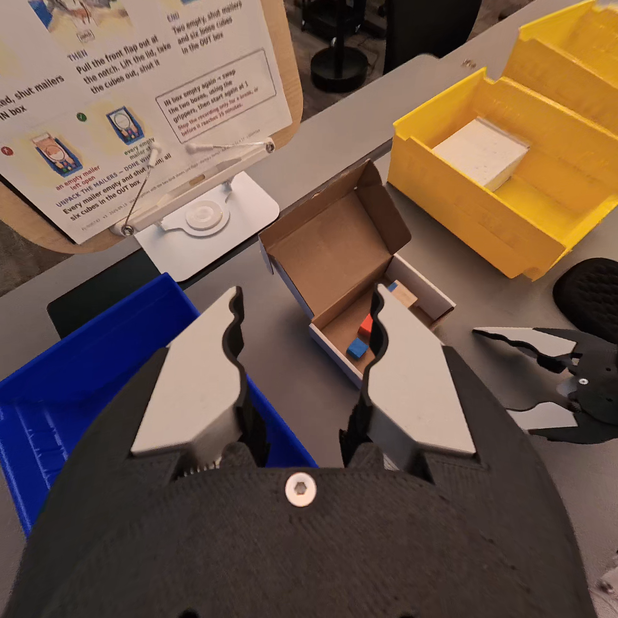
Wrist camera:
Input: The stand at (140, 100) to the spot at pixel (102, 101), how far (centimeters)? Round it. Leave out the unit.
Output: 3
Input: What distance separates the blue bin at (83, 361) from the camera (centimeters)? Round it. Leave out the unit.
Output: 30
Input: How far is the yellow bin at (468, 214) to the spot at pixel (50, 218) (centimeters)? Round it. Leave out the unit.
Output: 50
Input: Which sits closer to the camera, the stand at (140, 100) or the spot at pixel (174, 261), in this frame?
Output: stand at (140, 100)
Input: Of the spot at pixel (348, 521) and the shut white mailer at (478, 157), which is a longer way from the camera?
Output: shut white mailer at (478, 157)
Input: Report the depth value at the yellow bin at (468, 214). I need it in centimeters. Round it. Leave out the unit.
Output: 38
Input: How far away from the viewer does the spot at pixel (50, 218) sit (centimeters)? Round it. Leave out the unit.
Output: 25
